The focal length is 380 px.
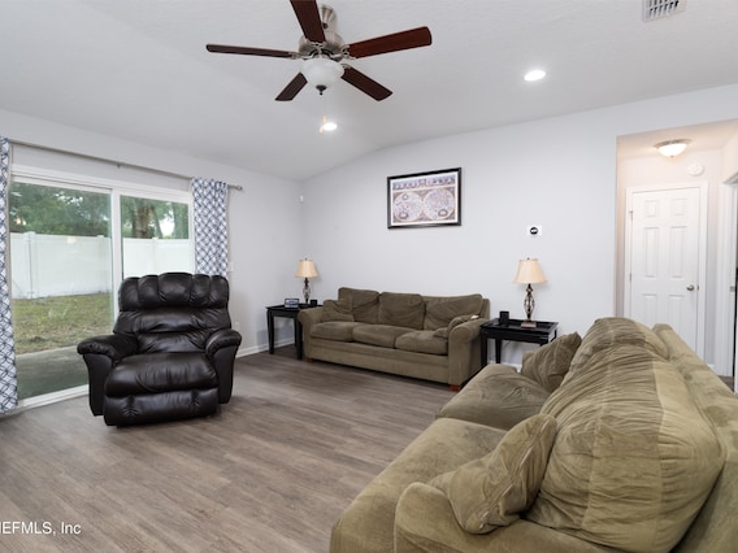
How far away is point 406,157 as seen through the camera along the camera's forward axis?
198 inches

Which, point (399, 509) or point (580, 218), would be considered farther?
point (580, 218)

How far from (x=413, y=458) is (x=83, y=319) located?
3.74m

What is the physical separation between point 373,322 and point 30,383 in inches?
140

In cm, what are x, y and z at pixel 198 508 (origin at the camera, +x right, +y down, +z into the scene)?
(-90, 122, 198)

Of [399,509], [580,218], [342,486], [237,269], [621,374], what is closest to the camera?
[399,509]

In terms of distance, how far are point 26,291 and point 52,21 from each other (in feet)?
7.42

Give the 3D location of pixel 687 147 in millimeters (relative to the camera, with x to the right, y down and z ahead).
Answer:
(3336, -1354, 4145)

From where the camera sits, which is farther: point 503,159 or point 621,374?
point 503,159

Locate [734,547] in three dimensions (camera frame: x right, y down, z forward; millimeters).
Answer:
(747, 555, 813)

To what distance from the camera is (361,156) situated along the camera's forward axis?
5395 mm

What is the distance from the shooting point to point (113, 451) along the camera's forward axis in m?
2.55

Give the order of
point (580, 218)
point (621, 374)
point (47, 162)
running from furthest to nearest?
point (580, 218) > point (47, 162) > point (621, 374)

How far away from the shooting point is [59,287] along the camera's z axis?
3.52 metres

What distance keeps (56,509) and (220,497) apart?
840mm

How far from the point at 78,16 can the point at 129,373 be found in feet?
7.99

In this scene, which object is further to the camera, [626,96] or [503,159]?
[503,159]

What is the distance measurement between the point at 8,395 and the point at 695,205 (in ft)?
22.4

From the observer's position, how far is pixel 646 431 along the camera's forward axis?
2.95ft

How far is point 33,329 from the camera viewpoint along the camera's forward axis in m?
3.39

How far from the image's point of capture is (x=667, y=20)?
8.25 feet

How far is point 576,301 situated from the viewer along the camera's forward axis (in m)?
4.07

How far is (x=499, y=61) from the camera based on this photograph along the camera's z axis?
2.97 meters
